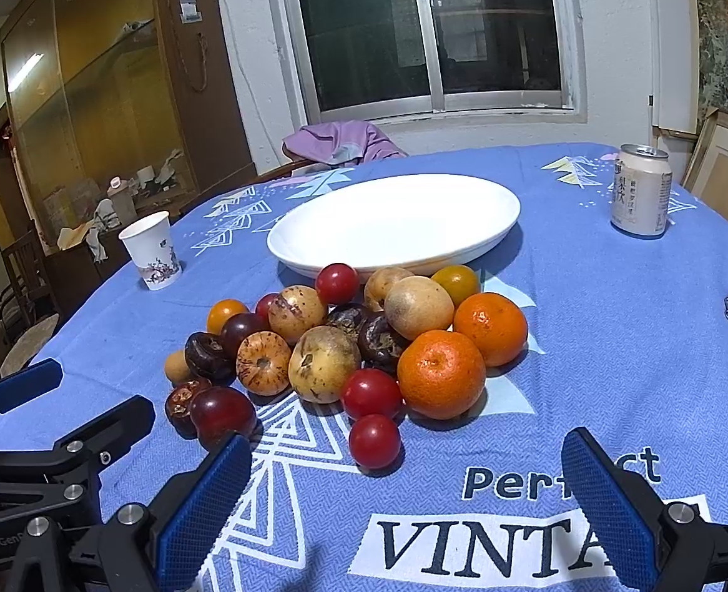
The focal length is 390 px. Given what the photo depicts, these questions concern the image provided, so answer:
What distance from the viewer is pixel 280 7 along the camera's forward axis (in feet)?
4.085

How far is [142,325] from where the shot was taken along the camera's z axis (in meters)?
0.370

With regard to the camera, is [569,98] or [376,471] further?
[569,98]

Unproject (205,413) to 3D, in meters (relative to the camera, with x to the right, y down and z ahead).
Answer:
(-0.090, 0.063, 0.196)

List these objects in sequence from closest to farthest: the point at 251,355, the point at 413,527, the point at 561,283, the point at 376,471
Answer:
the point at 413,527 → the point at 376,471 → the point at 251,355 → the point at 561,283

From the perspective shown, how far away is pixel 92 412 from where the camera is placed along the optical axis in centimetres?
26.3

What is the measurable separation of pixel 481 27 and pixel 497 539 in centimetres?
164.0

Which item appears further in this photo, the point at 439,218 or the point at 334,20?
the point at 334,20

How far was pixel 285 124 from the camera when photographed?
1479 millimetres

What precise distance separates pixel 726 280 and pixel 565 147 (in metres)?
0.456

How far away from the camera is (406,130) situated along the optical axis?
141.3cm

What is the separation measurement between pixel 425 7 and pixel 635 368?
1.552 m

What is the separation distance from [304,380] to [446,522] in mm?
108

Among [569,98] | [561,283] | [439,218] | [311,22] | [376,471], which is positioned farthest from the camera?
[311,22]

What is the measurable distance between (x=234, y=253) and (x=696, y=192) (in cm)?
154.5

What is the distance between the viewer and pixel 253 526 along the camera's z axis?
16.2cm

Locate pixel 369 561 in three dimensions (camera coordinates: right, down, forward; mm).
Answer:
(-1, 111, 134)

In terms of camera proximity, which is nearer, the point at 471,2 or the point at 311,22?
the point at 471,2

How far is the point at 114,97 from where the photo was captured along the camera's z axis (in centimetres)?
116.2

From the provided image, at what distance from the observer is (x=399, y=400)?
7.77 inches

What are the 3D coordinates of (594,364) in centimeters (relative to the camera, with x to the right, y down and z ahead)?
(14.0, 4.1, 20.3)

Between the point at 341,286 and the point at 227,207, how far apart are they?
495mm

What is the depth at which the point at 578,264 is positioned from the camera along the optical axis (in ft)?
0.986
